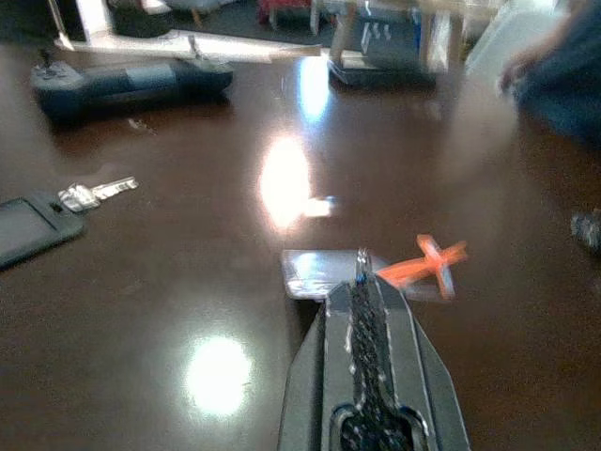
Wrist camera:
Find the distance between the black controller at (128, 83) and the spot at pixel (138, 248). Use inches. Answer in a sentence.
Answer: From the black controller at (128, 83) to the spot at pixel (138, 248) it is 9.2 in.
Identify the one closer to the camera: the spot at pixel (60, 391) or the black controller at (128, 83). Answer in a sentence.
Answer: Measured from the camera, the closer of the spot at pixel (60, 391) and the black controller at (128, 83) is the spot at pixel (60, 391).
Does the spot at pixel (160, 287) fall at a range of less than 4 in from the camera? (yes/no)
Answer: no
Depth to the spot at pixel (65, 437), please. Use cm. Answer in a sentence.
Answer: The spot at pixel (65, 437) appears at a camera distance of 15.1 cm.
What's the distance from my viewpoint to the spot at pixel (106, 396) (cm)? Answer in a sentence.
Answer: Looking through the camera, the spot at pixel (106, 396) is about 16.4 cm away.
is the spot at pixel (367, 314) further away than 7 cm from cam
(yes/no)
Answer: yes
